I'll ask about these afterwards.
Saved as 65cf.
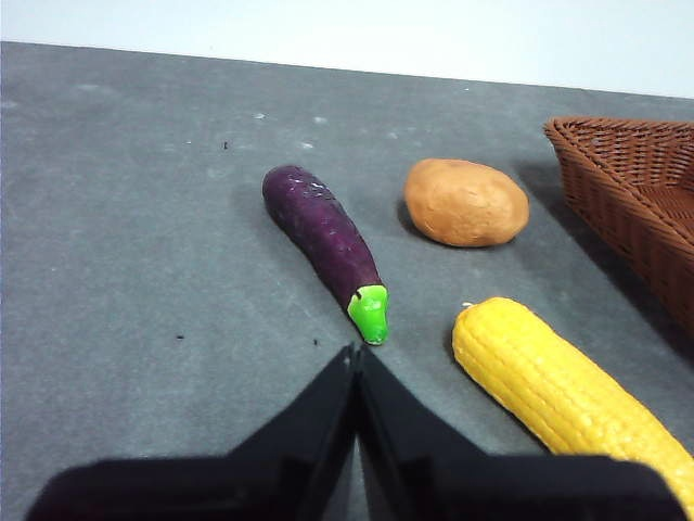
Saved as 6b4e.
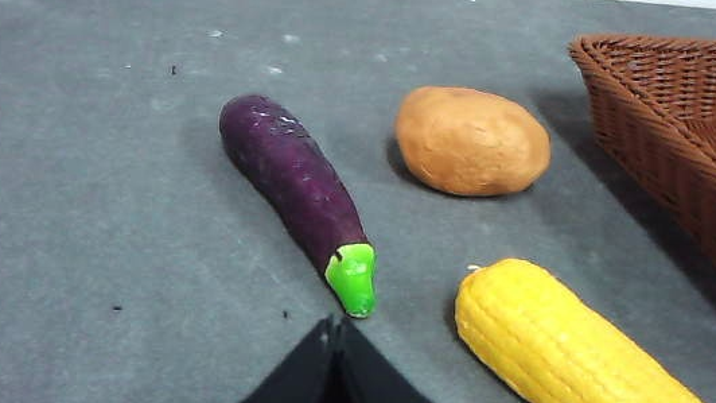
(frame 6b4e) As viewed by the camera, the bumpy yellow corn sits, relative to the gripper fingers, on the right.
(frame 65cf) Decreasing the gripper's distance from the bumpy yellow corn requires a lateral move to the right.
